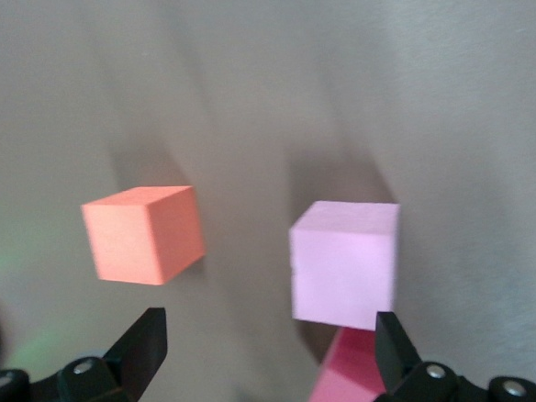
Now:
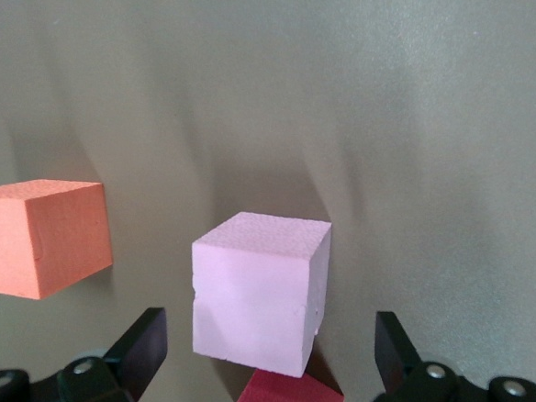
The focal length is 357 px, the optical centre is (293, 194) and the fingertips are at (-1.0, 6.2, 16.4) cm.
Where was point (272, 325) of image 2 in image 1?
[362, 290]
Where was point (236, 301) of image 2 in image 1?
[331, 273]
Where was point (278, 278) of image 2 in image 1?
[366, 252]
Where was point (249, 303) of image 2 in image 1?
[342, 274]
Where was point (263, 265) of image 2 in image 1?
[353, 242]
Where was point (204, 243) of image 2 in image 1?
[299, 228]
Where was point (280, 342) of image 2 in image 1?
[370, 304]
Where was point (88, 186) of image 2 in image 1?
[183, 189]
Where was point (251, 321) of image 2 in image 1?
[344, 289]
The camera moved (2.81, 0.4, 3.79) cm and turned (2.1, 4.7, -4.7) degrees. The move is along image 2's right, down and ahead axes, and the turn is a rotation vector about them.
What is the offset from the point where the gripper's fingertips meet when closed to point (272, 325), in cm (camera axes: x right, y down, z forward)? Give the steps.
In image 1: (362, 290)
Lens distortion: small
With the camera's turn undone = (362, 290) rotated by (-2.1, -4.7, 4.7) degrees = (324, 307)
Shift in x = 324 − 272 = 52 px
Pixels from centre = 324 − 293 = 31 px
Depth = (focal length × move right − pixels from centre × move ahead) ÷ shift = (357 × 2.81 − 31 × 3.79) ÷ 52 = (1003.17 − 117.49) ÷ 52 = 885.68 ÷ 52 = 17.0 cm
Right of the camera = (x − centre x) × depth ÷ focal length = (272 − 293) × 17.0 ÷ 357 = -1.0 cm
Down from the camera = (y − centre y) × depth ÷ focal length = (325 − 194) × 17.0 ÷ 357 = 6.2 cm
Offset = (right, down, depth) − fingertips = (-1.0, 6.2, 17.0) − (-1.0, 6.2, 16.4) = (0.0, 0.0, 0.6) cm
If I closed now, would that point be between the fingertips? maybe
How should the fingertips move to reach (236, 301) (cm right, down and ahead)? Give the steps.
In image 1: (331, 273)
Lens distortion: small
With the camera's turn undone = (331, 273) rotated by (-2.1, -4.7, 4.7) degrees = (295, 288)
Shift in x = 295 − 236 = 59 px
Pixels from centre = 295 − 293 = 2 px
Depth = (focal length × move right − pixels from centre × move ahead) ÷ shift = (357 × 2.81 − 2 × 3.79) ÷ 59 = (1003.17 − 7.58) ÷ 59 = 995.59 ÷ 59 = 16.9 cm
Right of the camera = (x − centre x) × depth ÷ focal length = (236 − 293) × 16.9 ÷ 357 = -2.7 cm
Down from the camera = (y − centre y) × depth ÷ focal length = (301 − 194) × 16.9 ÷ 357 = 5.1 cm
Offset = (right, down, depth) − fingertips = (-2.7, 5.1, 16.9) − (-1.0, 6.2, 16.4) = (-1.7, -1.1, 0.5) cm
If I closed now, would that point be between the fingertips? maybe
